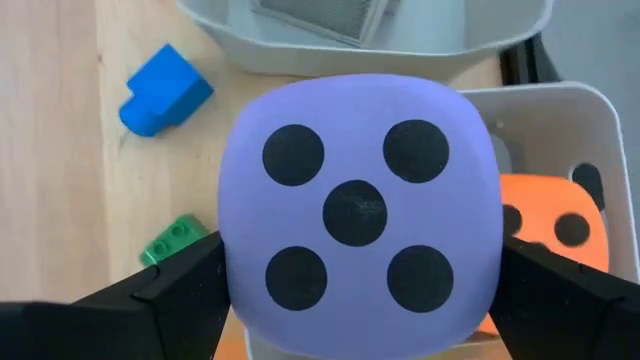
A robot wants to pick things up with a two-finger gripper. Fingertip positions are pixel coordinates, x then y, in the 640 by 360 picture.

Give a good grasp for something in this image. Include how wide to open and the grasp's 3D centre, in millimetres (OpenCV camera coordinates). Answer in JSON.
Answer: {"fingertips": [[140, 63], [204, 133]], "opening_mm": 68, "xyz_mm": [-104, -59, 225]}

